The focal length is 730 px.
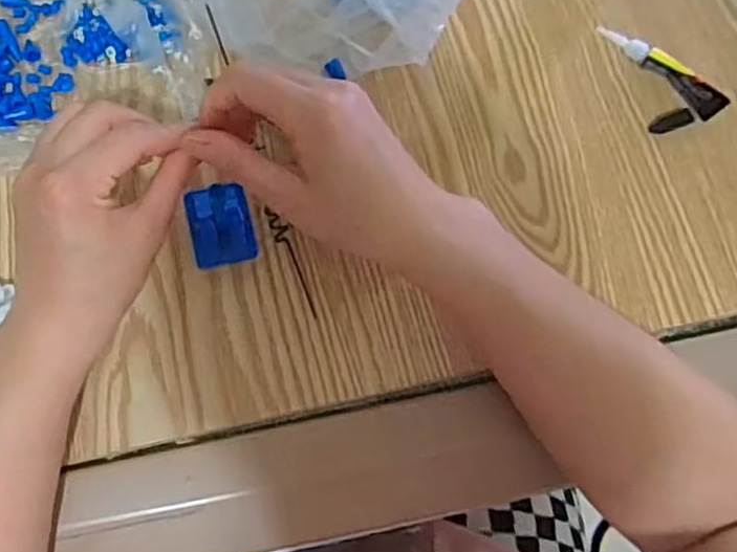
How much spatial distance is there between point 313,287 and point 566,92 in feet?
0.635

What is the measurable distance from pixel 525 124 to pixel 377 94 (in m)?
0.087

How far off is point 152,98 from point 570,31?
0.849ft

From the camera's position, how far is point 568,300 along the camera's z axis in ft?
1.187

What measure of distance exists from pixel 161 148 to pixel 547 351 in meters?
0.197

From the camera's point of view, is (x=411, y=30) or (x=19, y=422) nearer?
(x=19, y=422)

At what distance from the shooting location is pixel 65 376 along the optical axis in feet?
1.016

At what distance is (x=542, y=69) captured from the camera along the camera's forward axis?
17.83 inches

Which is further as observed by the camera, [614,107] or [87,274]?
[614,107]

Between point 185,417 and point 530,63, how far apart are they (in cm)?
28.9

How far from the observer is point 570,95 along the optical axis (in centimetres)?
45.3

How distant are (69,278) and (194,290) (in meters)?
0.102

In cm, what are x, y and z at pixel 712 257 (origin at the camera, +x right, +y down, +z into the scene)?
(18.3, -1.5, 44.7)

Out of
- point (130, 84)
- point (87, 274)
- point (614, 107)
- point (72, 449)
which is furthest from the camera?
point (614, 107)

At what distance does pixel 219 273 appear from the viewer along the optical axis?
0.393 metres

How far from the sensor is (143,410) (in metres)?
0.374

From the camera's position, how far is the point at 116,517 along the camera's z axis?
1.212 ft

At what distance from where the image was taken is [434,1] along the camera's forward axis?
1.368 ft

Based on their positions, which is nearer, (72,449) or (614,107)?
(72,449)

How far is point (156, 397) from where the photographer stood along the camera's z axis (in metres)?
0.376

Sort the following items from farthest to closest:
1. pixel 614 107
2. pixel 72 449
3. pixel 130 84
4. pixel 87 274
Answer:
pixel 614 107
pixel 130 84
pixel 72 449
pixel 87 274

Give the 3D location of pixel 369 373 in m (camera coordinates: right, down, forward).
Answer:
(-0.003, 0.049, 0.401)

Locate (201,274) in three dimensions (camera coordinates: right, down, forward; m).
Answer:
(-0.093, -0.001, 0.391)
